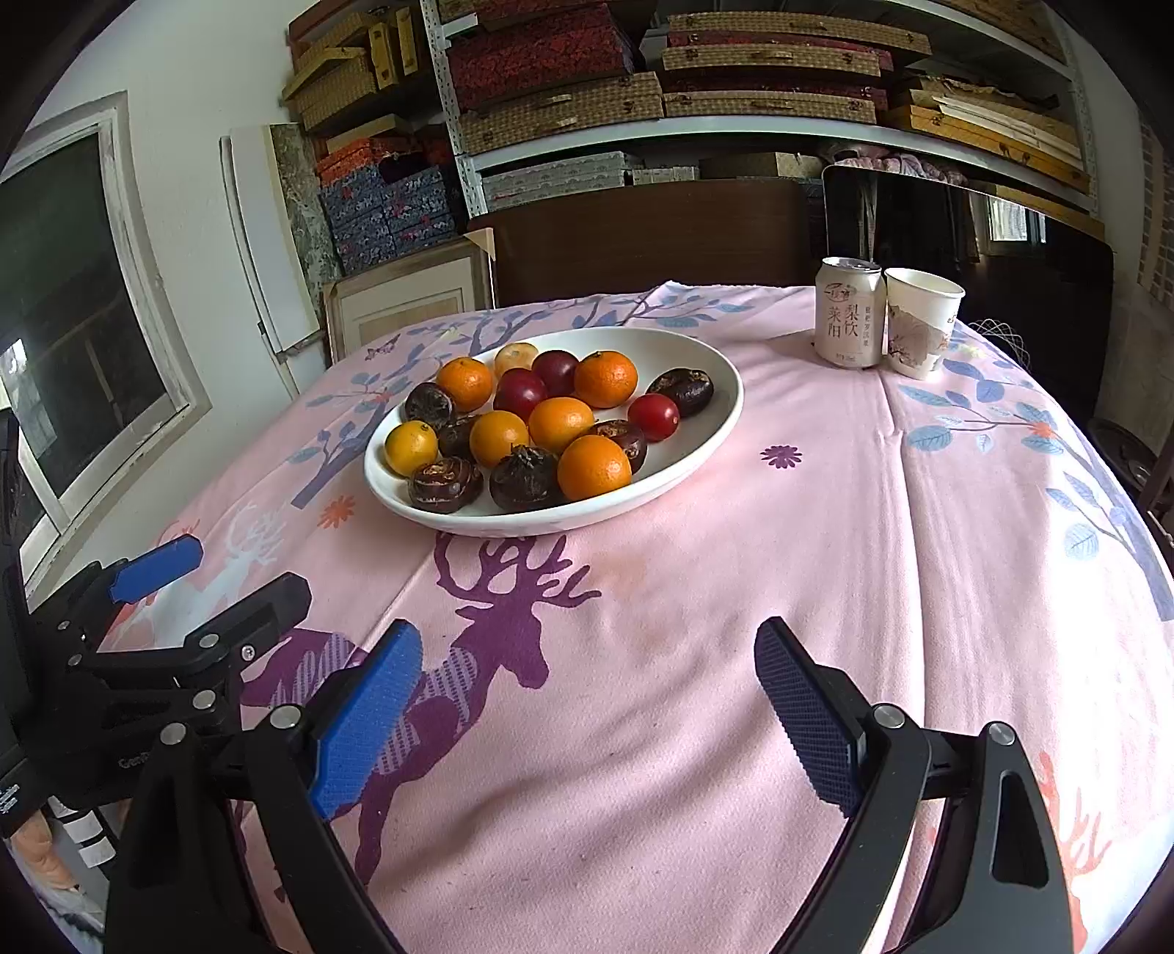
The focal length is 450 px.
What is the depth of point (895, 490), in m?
0.215
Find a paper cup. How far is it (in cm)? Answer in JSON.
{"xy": [923, 303], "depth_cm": 25.5}
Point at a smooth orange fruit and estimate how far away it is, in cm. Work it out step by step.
Position in the image: (593, 468)
Opposite edges: (557, 476), (625, 454)
Apparent size = sqrt((625 - 557)**2 + (476 - 454)**2) = 71 px
Physical size ~ 3.5 cm
Distance = focal length * physical size / apparent size = 450 * 3.5 / 71 = 22.2 cm
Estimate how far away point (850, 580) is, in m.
0.181
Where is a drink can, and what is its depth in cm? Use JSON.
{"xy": [850, 289], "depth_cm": 29.0}
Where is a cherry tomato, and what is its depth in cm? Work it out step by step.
Position in the image: (654, 412)
Opposite edges: (638, 397), (672, 433)
Apparent size = sqrt((672 - 638)**2 + (433 - 397)**2) = 50 px
Physical size ~ 3.0 cm
Distance = focal length * physical size / apparent size = 450 * 3.0 / 50 = 27.0 cm
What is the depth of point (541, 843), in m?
0.123
